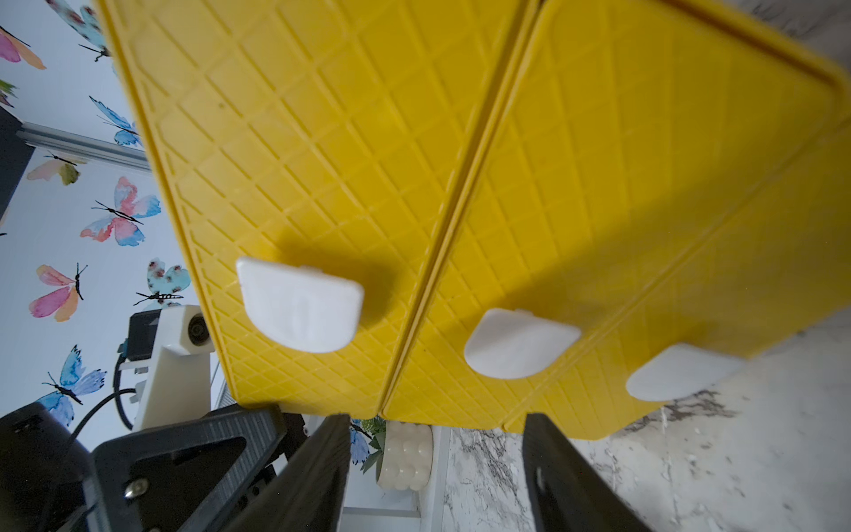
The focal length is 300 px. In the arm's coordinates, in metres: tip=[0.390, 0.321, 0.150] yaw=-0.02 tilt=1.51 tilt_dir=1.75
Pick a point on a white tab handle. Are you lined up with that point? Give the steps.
White tab handle: at (300, 305)
Spot straight below the gripper: (769, 484)
Offset right in the picture ≈ 0.023 m, ignoring height (the point only appears left of the landing spot because of the viewpoint)
Offset up in the picture ≈ 0.018 m
Picture right, in the arm's axes = (cos(yaw), sin(yaw)) = (cos(-0.02), sin(-0.02)) = (1.000, -0.020)
Picture up, in the arm's axes = (-sin(yaw), cos(yaw)) = (0.020, 1.000)
Move = offset right · picture right + offset up · picture up = 0.023 · (1.000, -0.020) + 0.018 · (0.020, 1.000) = (0.023, 0.018) m
Goal = tip + move = (0.390, 0.321) + (0.023, 0.018) = (0.413, 0.339) m
Distance to move = √(0.023² + 0.018²) = 0.029 m
Lined up (within 0.02 m)? 0.029 ≥ 0.02, so no
